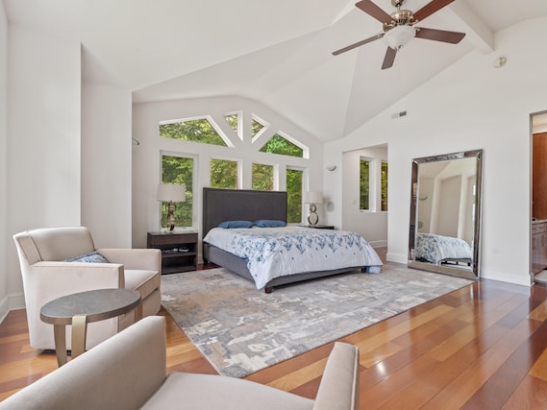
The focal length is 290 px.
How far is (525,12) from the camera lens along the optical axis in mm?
3821

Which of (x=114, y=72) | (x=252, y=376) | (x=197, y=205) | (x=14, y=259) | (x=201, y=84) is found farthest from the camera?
(x=197, y=205)

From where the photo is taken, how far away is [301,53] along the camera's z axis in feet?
13.7

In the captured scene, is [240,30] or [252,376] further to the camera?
[240,30]

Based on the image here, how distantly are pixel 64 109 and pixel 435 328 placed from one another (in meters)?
4.31

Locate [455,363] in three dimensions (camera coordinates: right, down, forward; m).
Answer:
(1.23, 1.07, 1.94)

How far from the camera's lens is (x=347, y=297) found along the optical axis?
327cm

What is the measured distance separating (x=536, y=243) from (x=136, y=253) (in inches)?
211

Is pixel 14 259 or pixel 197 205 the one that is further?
pixel 197 205

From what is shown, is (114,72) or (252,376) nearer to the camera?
(252,376)

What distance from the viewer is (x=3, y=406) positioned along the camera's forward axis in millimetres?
558

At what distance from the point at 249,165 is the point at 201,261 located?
6.97ft

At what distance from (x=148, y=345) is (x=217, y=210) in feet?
14.4

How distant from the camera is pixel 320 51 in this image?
422cm

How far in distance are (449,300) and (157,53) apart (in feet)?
14.6

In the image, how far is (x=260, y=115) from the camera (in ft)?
19.7

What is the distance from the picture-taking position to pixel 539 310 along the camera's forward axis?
293 centimetres

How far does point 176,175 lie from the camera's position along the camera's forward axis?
5.17 metres

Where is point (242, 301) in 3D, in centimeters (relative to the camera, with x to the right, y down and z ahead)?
(-34, 105, 312)

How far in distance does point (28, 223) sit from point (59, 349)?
2.07 meters

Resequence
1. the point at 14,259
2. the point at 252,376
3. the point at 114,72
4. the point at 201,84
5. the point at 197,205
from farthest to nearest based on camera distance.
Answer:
the point at 197,205, the point at 201,84, the point at 114,72, the point at 14,259, the point at 252,376

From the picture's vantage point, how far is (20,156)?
2.92 meters

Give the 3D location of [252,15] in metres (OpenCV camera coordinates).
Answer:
(-0.23, -2.05, 3.09)
